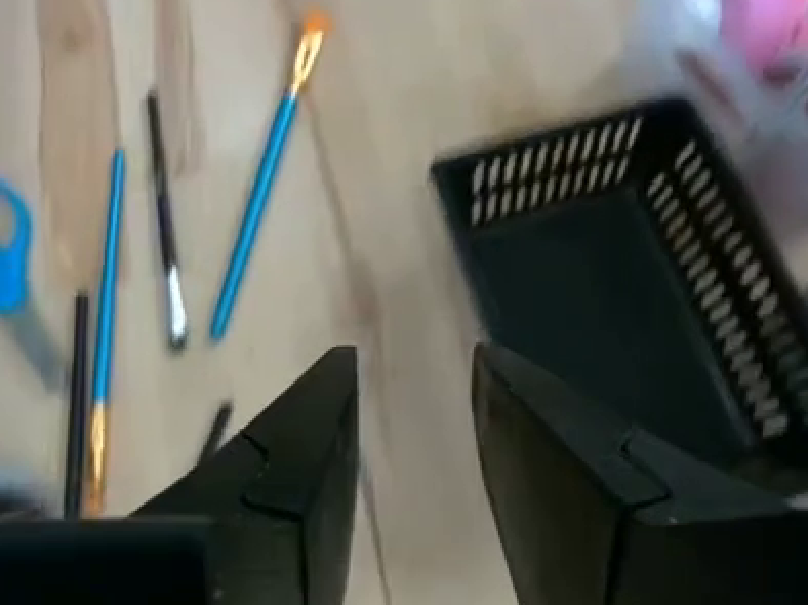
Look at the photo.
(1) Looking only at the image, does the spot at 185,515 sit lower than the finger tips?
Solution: Yes.
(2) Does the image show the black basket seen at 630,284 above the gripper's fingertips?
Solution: Yes.
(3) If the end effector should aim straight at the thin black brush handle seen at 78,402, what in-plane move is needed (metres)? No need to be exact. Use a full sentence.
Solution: For the TCP to aim directly at the thin black brush handle seen at 78,402, the required in-plane correction is 0.14 m left and 0.10 m down.
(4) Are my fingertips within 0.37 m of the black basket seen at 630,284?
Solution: yes
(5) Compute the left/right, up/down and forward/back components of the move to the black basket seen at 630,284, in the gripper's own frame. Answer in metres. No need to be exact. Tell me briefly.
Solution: Shift 0.11 m right, 0.05 m down and 0.19 m forward.
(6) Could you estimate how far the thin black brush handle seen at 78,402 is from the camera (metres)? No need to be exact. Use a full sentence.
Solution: The depth at the thin black brush handle seen at 78,402 is 0.29 m.
